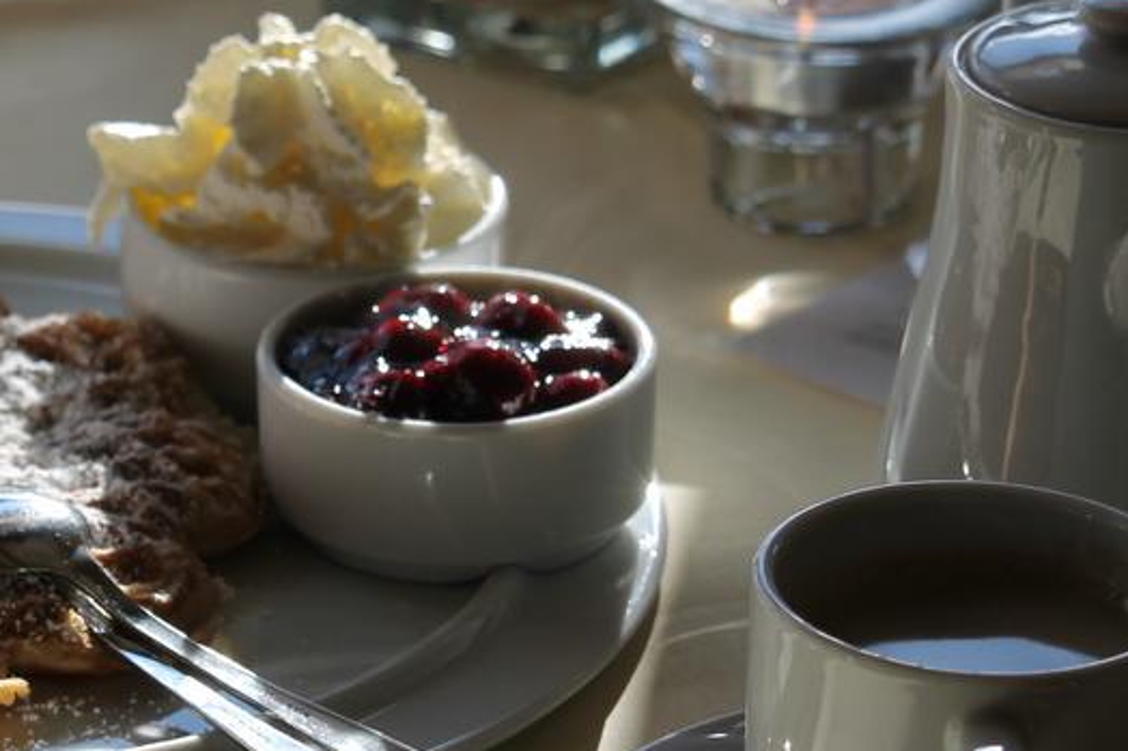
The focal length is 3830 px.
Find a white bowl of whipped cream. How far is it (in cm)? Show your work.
Pixel: (283, 190)
Opposite edges: (121, 257), (450, 125)
Size in pixels = sqrt((450 - 121)**2 + (257 - 125)**2) = 354 px
Actual size ~ 7.9 cm
Distance = focal length * actual size / size in pixels = 3830 * 7.9 / 354 = 85.5 cm
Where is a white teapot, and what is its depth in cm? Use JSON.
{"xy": [1124, 289], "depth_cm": 70.4}
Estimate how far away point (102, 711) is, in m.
0.744
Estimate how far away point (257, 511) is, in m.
0.802
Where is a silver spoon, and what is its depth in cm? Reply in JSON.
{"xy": [199, 672], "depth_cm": 73.9}
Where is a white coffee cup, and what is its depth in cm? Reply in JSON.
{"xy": [969, 715], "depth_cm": 61.2}
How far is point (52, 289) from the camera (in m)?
0.926
